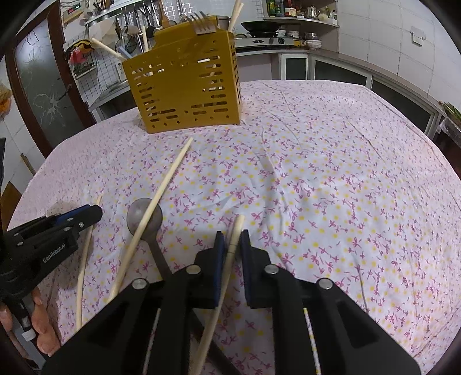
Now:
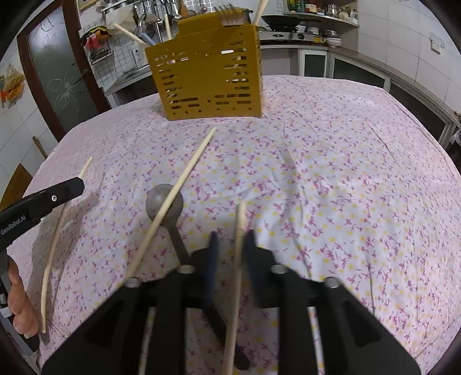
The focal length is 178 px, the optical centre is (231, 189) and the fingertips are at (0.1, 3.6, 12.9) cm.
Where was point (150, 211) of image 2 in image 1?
[131, 226]
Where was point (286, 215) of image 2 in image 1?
[265, 223]
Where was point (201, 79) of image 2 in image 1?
[178, 90]
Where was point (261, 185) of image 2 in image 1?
[239, 194]
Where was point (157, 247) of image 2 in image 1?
[140, 262]
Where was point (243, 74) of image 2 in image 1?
[219, 82]
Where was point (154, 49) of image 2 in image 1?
[130, 62]
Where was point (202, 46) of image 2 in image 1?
[177, 56]
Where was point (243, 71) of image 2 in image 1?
[219, 78]
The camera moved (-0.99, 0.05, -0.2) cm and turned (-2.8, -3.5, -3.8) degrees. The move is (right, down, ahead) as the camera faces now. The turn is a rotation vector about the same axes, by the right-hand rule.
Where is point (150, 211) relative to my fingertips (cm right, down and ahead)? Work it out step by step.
Same point in image 1: (131, 226)
Lens distortion: too large to triangulate
Depth by eye ≈ 14.5 cm
Right of the camera ≈ -7.1 cm
Down from the camera ≈ 1.9 cm
Offset = (right, down, depth) - fingertips = (-7.1, 1.9, 14.5) - (0.1, 3.6, 12.9) = (-7.2, -1.7, 1.6) cm
Would the fingertips close on that exact spot? no
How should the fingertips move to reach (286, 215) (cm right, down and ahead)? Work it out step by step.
Same point in image 1: (265, 223)
Lens distortion: too large to triangulate
Depth by eye ≈ 13.3 cm
Right of the camera ≈ 4.3 cm
Down from the camera ≈ 2.0 cm
Offset = (right, down, depth) - fingertips = (4.3, 2.0, 13.3) - (0.1, 3.6, 12.9) = (4.2, -1.6, 0.4) cm
Would the fingertips close on that exact spot? maybe
